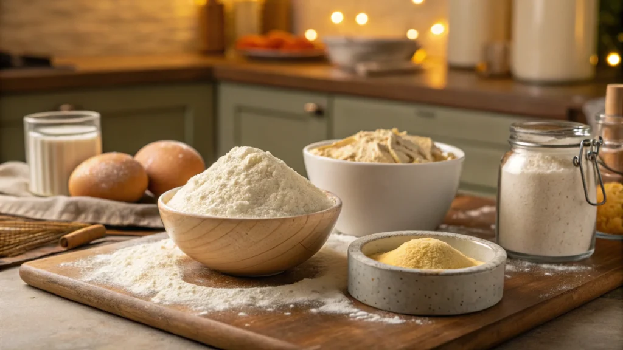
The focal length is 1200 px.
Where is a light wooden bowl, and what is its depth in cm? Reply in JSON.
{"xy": [249, 239], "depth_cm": 93.1}
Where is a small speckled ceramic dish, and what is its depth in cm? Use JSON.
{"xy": [425, 281], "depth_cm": 88.5}
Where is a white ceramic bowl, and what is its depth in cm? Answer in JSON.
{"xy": [387, 191], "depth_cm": 106.8}
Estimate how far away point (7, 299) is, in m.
0.954
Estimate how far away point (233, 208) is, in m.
0.937
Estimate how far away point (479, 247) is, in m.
0.952
